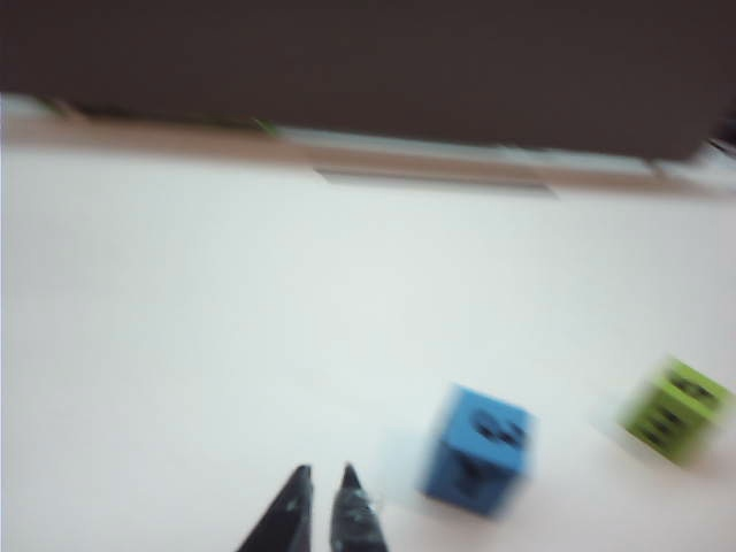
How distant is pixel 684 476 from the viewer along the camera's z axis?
0.395 meters

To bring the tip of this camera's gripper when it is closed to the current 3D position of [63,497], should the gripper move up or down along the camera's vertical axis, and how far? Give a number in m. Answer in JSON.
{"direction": "down", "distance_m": 0.084}

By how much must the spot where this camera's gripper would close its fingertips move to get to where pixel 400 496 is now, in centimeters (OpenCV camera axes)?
(2.4, 10.1, 23.7)

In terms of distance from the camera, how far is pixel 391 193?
74.5 cm

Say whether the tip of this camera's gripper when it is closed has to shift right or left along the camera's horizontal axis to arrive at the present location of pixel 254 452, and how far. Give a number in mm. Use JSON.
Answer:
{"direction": "left", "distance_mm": 70}

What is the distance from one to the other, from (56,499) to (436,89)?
2.311 ft

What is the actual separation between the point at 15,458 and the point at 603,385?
443 millimetres

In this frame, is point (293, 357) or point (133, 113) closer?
point (293, 357)

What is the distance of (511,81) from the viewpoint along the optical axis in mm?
818

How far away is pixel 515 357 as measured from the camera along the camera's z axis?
0.477 m

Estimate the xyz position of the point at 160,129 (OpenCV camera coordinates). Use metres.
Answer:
(-0.317, -0.216, 0.765)

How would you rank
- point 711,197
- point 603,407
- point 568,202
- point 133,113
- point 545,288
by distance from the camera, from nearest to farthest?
point 603,407 < point 545,288 < point 133,113 < point 568,202 < point 711,197

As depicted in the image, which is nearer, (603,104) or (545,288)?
(545,288)

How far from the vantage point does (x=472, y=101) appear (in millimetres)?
825

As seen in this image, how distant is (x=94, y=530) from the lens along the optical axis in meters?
0.277

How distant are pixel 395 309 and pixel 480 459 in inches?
8.50

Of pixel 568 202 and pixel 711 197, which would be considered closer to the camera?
pixel 568 202

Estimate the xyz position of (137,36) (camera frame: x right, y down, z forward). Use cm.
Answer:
(-30.4, -30.6, 66.5)

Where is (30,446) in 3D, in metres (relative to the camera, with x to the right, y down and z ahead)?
(-0.207, 0.101, 0.311)

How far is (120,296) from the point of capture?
445mm

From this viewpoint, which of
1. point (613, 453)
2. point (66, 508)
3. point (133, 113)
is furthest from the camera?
point (133, 113)

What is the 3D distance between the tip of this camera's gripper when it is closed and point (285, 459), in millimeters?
261

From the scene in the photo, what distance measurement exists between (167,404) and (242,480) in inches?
3.16

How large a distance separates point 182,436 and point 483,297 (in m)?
0.333

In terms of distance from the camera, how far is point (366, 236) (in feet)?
2.034

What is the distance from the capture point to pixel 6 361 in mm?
362

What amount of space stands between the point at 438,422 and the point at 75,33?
2.115ft
